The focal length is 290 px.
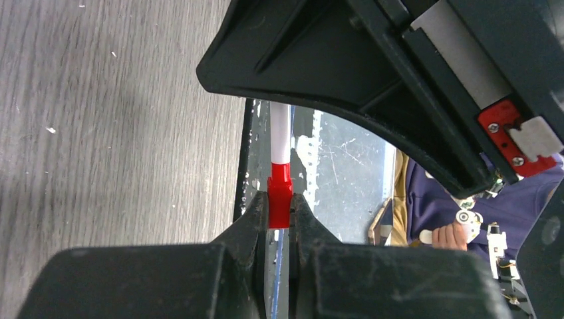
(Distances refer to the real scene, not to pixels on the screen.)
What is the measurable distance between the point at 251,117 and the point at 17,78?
0.15m

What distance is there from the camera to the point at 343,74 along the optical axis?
0.10 m

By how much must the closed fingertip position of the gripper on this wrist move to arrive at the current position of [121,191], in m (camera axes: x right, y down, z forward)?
(-0.084, -0.001, 0.004)

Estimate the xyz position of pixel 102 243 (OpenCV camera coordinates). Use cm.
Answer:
(-9.2, 4.2, 14.6)

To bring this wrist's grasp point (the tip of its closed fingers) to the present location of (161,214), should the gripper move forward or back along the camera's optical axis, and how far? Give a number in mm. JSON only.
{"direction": "forward", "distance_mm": 25}

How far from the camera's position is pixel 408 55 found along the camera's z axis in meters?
0.08

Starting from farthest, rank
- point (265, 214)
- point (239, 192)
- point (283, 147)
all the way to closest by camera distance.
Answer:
point (239, 192)
point (283, 147)
point (265, 214)

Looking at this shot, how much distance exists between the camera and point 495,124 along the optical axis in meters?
0.07

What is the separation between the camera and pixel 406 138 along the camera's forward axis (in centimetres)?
8.3

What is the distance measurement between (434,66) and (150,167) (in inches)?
5.99

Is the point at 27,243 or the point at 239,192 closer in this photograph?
the point at 27,243

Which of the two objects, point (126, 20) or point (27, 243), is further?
point (126, 20)

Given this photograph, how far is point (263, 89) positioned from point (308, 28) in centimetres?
2.9

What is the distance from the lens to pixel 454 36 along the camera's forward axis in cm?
7.0

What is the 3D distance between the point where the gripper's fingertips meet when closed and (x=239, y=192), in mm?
93

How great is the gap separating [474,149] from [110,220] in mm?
162

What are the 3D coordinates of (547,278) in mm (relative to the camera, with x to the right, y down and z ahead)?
(88, 39, 95)

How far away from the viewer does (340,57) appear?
0.10 m

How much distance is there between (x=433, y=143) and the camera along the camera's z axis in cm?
8.3

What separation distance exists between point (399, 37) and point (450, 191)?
0.04m

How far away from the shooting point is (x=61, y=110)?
12.9cm

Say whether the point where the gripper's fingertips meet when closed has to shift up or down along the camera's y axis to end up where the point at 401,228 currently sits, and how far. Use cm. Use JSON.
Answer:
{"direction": "down", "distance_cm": 20.6}

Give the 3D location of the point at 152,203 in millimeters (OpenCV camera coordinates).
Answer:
(-76, 25, 169)

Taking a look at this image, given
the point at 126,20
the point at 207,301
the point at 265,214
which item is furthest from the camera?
the point at 126,20

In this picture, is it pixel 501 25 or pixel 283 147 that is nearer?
pixel 501 25

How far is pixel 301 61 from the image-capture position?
0.10 metres
